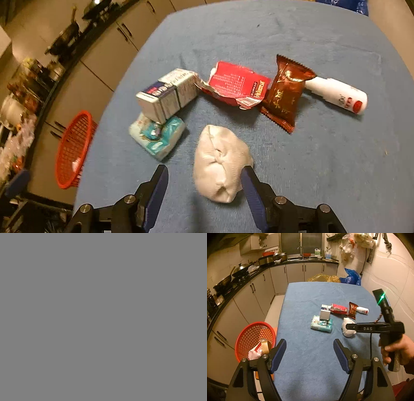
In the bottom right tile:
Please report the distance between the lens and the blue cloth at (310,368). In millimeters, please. Roughly 195 millimeters from the viewpoint.
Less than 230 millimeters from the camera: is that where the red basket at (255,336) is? no
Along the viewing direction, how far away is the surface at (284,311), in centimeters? That's 35.3 centimeters.
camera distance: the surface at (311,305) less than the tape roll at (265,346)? no
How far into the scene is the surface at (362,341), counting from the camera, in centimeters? It's 25.0 centimeters away.
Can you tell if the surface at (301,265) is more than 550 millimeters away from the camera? yes
